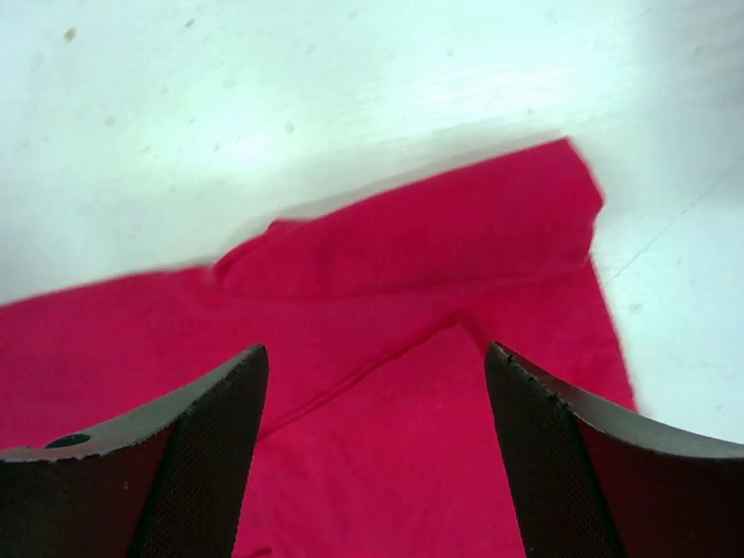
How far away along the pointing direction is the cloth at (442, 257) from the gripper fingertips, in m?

Roughly 0.077 m

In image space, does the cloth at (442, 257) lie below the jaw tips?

No

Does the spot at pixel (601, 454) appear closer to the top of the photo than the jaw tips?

No

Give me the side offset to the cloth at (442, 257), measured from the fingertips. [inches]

Right: 1.3 in

